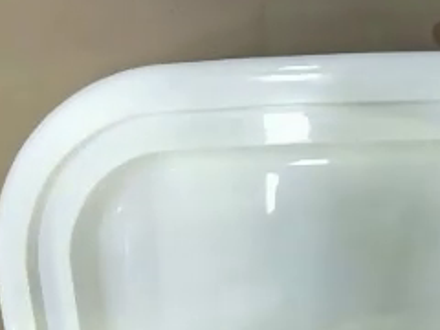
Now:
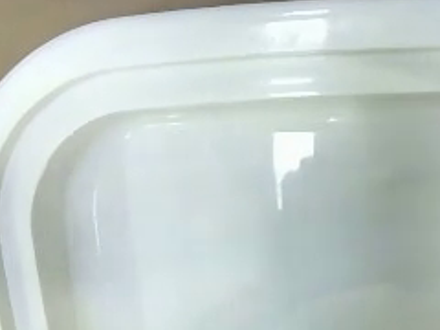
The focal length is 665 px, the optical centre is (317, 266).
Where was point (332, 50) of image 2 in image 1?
[352, 101]
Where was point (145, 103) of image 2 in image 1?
[179, 145]
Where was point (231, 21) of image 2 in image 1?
[261, 72]
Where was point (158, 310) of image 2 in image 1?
out of view
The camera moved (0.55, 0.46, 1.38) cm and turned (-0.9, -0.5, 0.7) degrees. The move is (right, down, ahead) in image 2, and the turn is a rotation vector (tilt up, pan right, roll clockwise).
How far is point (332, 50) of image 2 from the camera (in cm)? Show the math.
In image 1: (352, 101)
Lens distortion: too large to triangulate
Depth by eye ≈ 12.4 cm
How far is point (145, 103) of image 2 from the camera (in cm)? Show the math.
In image 1: (179, 145)
Lens distortion: too large to triangulate
Depth by eye ≈ 13.1 cm
